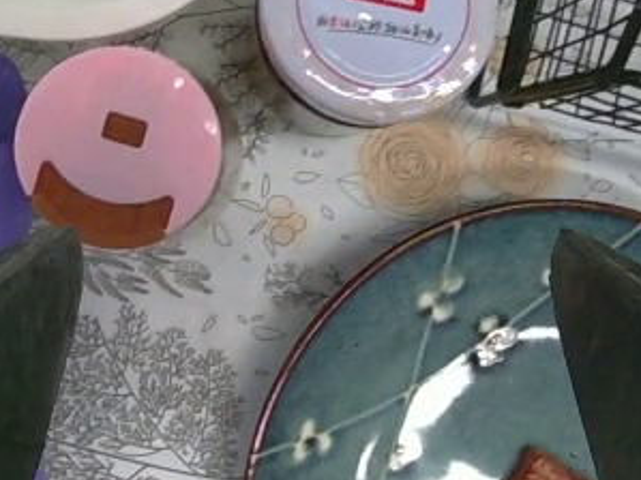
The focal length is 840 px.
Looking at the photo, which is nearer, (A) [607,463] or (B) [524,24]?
(A) [607,463]

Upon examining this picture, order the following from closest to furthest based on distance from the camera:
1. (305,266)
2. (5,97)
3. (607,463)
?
(607,463)
(5,97)
(305,266)

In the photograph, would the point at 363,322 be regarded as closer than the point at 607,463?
No

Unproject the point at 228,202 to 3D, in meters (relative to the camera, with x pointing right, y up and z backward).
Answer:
(-0.033, 0.014, -0.299)

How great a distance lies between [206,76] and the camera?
295mm

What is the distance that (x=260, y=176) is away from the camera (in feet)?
0.985

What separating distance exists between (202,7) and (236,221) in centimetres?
7.7

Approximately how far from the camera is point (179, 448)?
30.4 cm

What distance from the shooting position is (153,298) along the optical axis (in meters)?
0.299

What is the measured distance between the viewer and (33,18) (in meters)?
0.210

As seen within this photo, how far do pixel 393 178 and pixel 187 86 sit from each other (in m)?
0.131

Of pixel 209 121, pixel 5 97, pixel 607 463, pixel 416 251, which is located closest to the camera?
pixel 607 463

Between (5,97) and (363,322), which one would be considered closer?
(5,97)

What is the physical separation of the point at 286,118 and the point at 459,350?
0.339 feet

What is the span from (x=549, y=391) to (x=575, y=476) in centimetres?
3.0

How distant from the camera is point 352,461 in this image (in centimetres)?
30.1

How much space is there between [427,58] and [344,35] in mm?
22

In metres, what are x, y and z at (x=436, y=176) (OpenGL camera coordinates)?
(0.043, 0.024, -0.308)

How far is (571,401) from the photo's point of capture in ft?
1.024

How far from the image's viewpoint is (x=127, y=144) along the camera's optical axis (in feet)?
0.620

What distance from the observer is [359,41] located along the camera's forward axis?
206 millimetres

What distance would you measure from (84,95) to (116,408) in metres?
0.146

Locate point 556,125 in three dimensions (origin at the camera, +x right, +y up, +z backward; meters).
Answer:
(0.089, 0.043, -0.313)
